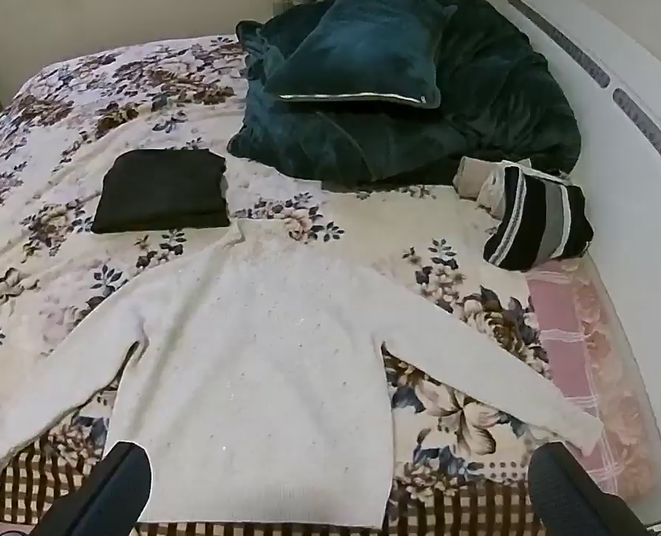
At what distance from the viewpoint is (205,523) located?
0.54m

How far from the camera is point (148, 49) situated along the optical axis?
1477 millimetres

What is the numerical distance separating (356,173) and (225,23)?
121.0 centimetres

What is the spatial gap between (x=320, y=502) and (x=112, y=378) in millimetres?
398

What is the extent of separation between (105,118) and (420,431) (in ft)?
3.97

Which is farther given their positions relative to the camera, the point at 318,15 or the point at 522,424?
the point at 318,15

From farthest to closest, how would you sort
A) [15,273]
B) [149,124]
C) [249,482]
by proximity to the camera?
[149,124] > [15,273] > [249,482]

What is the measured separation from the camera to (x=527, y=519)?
1.849ft

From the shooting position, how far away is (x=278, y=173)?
1.05 metres

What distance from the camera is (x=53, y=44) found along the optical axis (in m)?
1.62

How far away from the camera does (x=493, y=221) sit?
0.98m

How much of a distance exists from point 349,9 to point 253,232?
0.74 metres

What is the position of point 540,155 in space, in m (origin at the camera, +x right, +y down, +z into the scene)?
(0.507, -0.286, 0.988)

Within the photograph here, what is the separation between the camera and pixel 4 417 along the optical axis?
1.949 feet

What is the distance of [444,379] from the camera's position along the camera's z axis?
2.338 ft

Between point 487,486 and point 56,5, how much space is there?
7.520 feet

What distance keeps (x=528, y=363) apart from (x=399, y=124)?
1.838 ft

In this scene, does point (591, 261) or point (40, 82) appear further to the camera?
point (40, 82)

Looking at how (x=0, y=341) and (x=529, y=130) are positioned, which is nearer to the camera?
(x=0, y=341)

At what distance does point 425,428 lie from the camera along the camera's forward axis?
0.66m

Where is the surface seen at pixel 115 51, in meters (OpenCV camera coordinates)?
(-0.849, -0.887, 1.496)

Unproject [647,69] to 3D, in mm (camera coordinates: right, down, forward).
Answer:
(700, -471, 751)

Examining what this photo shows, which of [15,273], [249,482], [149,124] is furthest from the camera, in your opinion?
[149,124]
